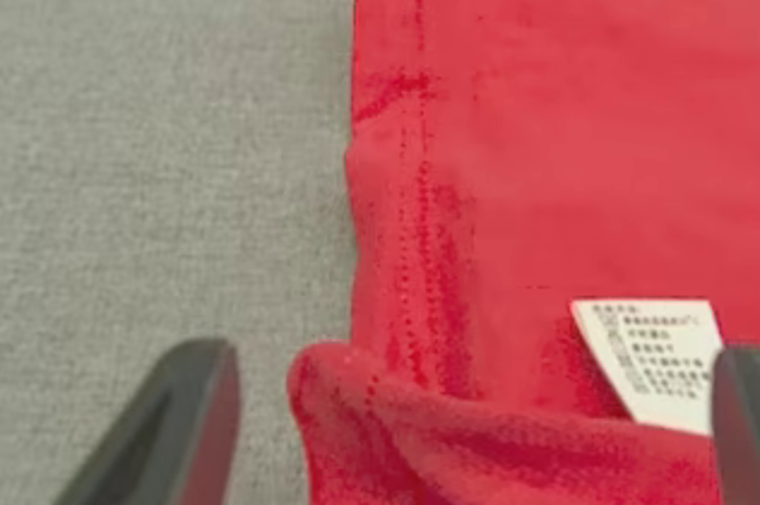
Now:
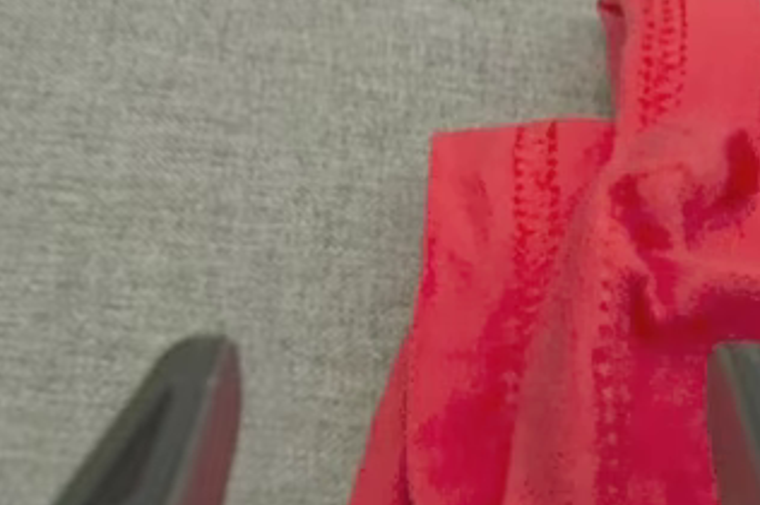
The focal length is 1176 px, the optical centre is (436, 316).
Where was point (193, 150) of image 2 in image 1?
hidden
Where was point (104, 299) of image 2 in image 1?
out of view
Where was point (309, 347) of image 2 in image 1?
out of view
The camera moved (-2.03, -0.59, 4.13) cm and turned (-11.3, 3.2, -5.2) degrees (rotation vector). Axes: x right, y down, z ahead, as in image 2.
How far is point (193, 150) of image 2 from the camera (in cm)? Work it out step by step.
In image 1: hidden, so can't triangulate
Depth ≈ 16.5 cm
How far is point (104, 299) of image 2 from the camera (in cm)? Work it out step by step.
In image 1: out of view, so can't triangulate
Depth ≈ 14.8 cm
